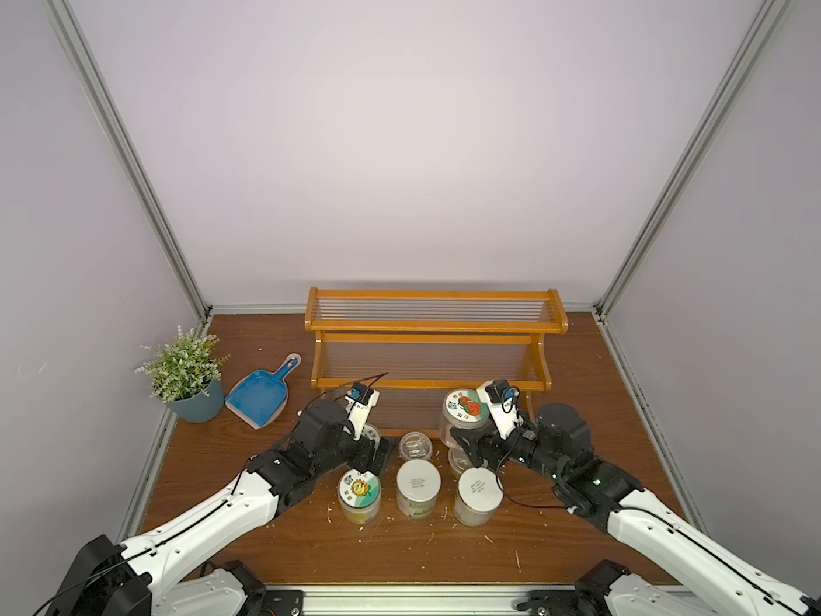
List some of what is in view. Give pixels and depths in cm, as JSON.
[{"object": "small clear tub red contents", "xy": [414, 445], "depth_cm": 89.4}, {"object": "artificial green plant", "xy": [183, 366], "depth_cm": 89.0}, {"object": "teal plant pot", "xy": [202, 407], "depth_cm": 91.5}, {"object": "wooden three-tier shelf", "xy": [392, 343], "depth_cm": 95.9}, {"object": "blue plastic dustpan", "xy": [258, 397], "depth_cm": 104.8}]
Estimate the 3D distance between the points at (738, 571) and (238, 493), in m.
0.57
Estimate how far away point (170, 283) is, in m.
1.15
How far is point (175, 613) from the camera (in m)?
0.51
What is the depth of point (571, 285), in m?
1.20
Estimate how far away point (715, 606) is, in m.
0.46
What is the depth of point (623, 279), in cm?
115.1
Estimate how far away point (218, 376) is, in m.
0.92
